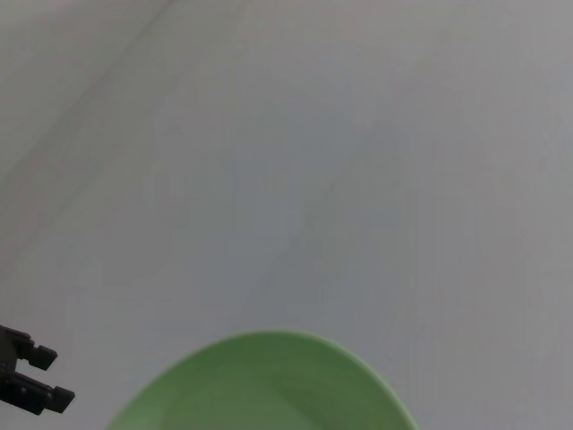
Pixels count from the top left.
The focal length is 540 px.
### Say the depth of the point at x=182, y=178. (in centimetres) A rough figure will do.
About 83 cm.

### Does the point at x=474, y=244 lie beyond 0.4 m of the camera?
yes

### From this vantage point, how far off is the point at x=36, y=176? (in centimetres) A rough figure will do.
Its depth is about 98 cm.

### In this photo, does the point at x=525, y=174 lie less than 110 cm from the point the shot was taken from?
yes

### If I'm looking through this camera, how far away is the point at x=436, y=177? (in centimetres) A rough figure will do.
Maybe 65 cm.

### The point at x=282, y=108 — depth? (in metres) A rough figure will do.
0.79 m, roughly.

